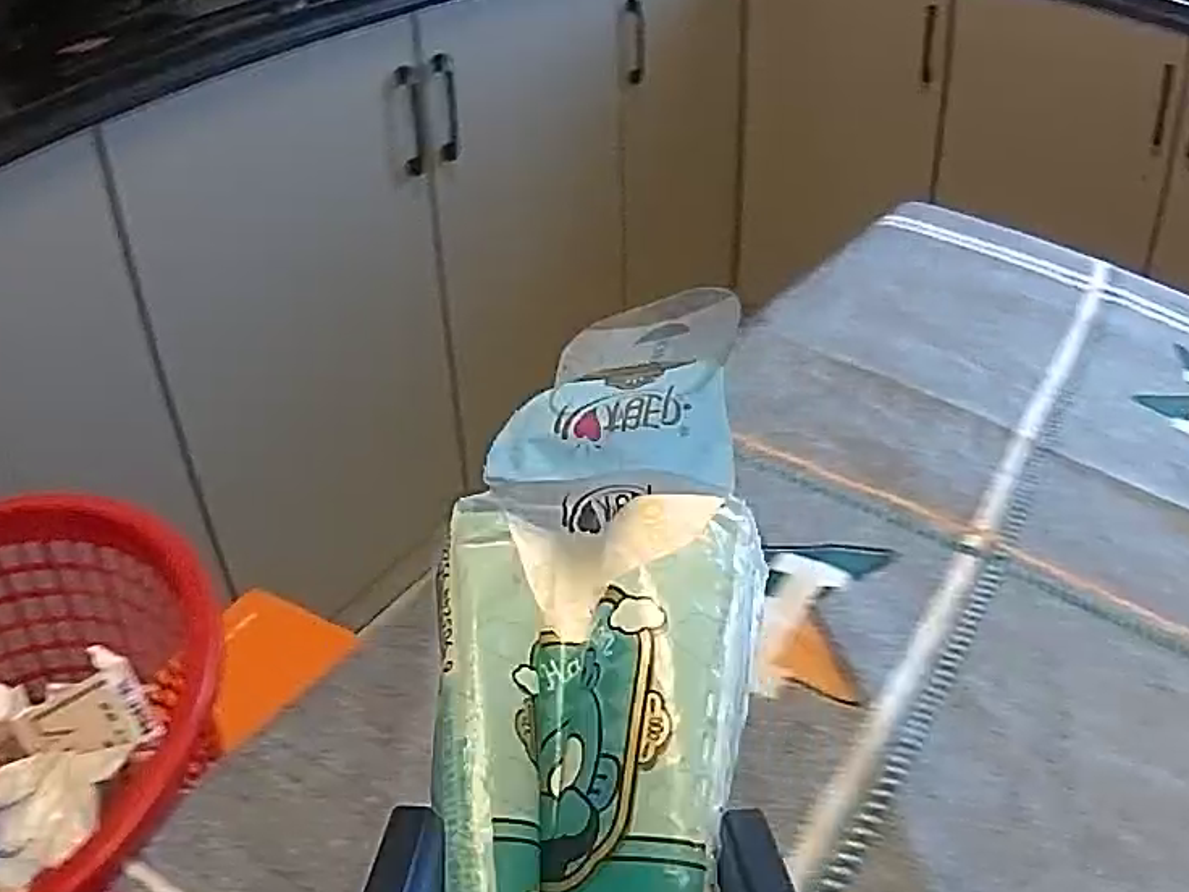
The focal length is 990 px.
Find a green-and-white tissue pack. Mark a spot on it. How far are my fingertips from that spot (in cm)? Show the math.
Where the fingertips would meet: pixel (576, 850), depth ≈ 12.9 cm
Green-and-white tissue pack: pixel (600, 595), depth ≈ 12.6 cm
Ahead = object depth − fingertip depth = 12.6 − 12.9 = -0.3 cm
Right of the fingertips ≈ 0.3 cm
Down from the fingertips ≈ -3.4 cm
Distance = √(ahead² + right² + down²) = √((-0.3)² + 0.3² + (-3.4)²) = 3.4 cm
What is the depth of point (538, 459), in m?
0.144
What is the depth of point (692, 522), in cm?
13.1
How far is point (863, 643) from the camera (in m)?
0.280
